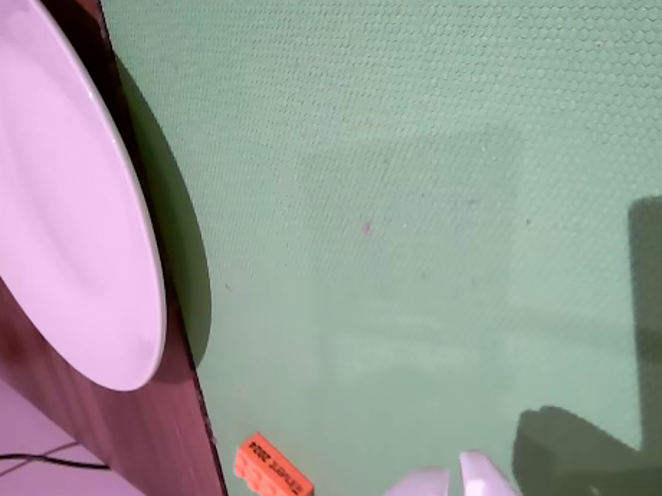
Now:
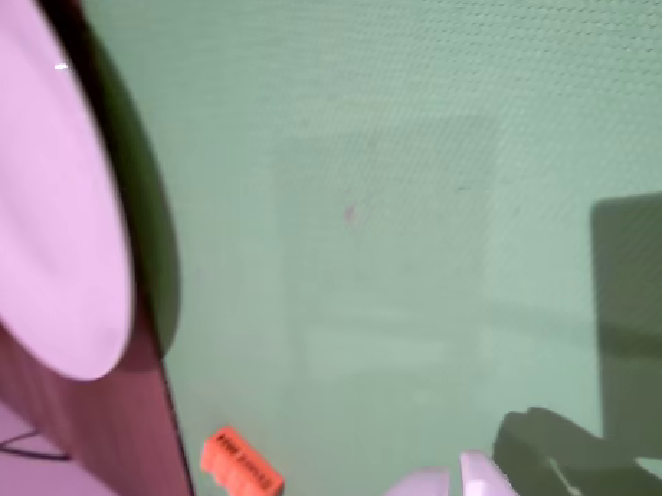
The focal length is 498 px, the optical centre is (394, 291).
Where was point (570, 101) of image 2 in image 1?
[574, 116]
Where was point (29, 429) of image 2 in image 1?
[70, 439]
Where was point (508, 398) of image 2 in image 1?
[527, 403]
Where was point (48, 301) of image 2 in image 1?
[86, 317]
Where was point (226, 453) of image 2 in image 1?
[258, 460]
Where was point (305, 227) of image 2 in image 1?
[325, 242]
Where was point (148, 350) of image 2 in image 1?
[183, 361]
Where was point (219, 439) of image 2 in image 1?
[251, 446]
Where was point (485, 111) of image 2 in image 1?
[493, 127]
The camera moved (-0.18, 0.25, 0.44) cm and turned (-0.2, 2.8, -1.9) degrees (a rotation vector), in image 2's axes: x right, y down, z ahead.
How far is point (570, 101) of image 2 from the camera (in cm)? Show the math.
Same point in image 1: (574, 116)
Lens distortion: small
Corrected for the turn = (574, 116) rotated by (0.2, -2.8, 1.9) degrees = (553, 123)
Parallax in y = 123 − 101 = 22 px
Pixels from centre = 123 − 291 = -168 px
Depth = (focal length × move down − pixels from centre × move ahead) / parallax = (498 × 0.25 − (-168) × 0.44) / 22 = (124.5 − (-73.92)) / 22 = 198.42 / 22 = 9.0 cm
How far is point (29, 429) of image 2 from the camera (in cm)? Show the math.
Same point in image 1: (70, 439)
Lens distortion: small
Corrected for the turn = (70, 439) rotated by (0.2, -2.8, 1.9) degrees = (30, 431)
Parallax in y = 431 − 429 = 2 px, too small to triangulate
Depth ≈ 51.4 cm
